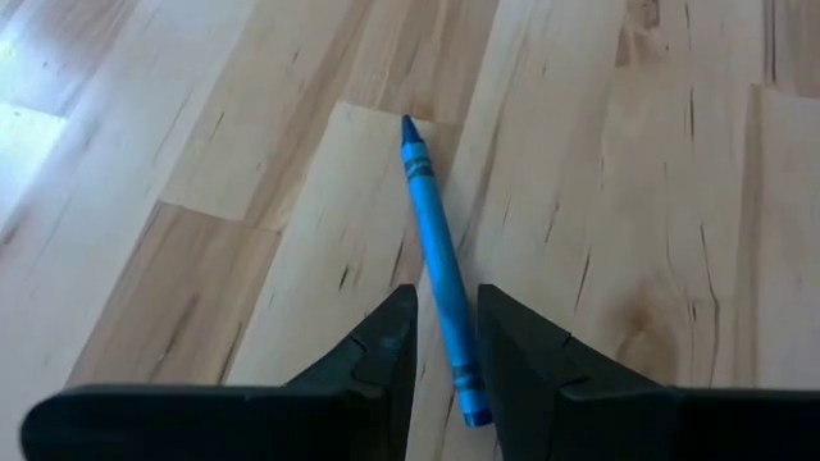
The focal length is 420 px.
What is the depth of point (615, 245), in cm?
12.3
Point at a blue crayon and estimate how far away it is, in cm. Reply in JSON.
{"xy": [433, 256], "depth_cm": 11.8}
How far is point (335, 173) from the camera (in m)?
0.13
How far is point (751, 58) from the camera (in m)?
0.14
